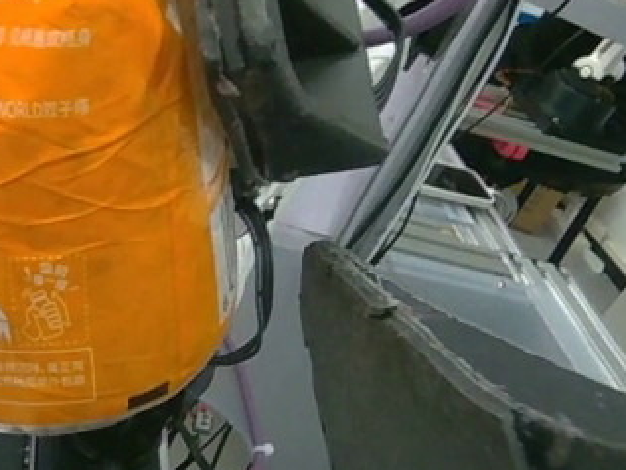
<question>For this photo, is the point at <99, 443> or the point at <194, 210> closer to the camera?</question>
<answer>point at <194, 210></answer>
<question>Find the distance between the point at <553, 119> and the camera. (in centimeters) Round it. Number only.</question>
<answer>145</answer>
<question>Which object has the greater depth, the point at <577, 70> or the point at <340, 139>?</question>
<answer>point at <577, 70></answer>
<question>Measure the straight-line distance from the point at <72, 70> to the point at <340, 139>. (in centimeters) Round it. Number only.</question>
<answer>6</answer>
<question>Less than 17 cm from the camera: is that where the point at <222, 259> is? Reply YES or NO.</question>
<answer>YES</answer>
<question>distance from camera to the point at <72, 70> (centimeters)? Round it. Number only.</question>
<answer>9</answer>
